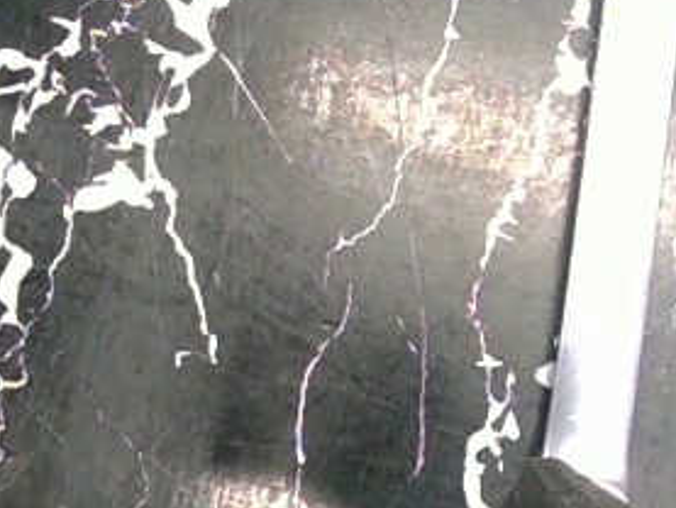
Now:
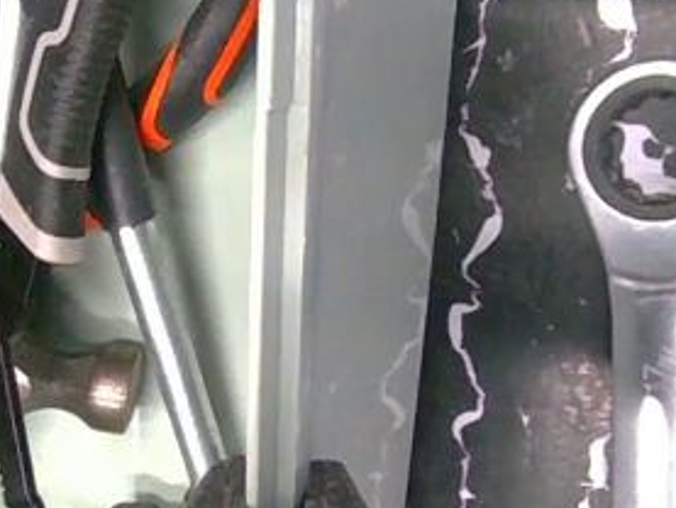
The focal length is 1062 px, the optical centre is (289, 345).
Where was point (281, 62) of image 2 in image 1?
out of view
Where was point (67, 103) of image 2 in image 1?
out of view
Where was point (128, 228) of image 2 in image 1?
out of view
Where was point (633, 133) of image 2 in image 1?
out of view
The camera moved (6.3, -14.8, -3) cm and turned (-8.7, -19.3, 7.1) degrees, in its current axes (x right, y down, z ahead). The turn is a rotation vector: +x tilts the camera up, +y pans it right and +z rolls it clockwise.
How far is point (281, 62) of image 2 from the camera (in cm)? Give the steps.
Match in image 1: out of view, so can't triangulate
Depth ≈ 11.3 cm
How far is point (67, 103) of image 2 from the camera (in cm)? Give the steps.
Match in image 1: out of view, so can't triangulate
Depth ≈ 18.8 cm
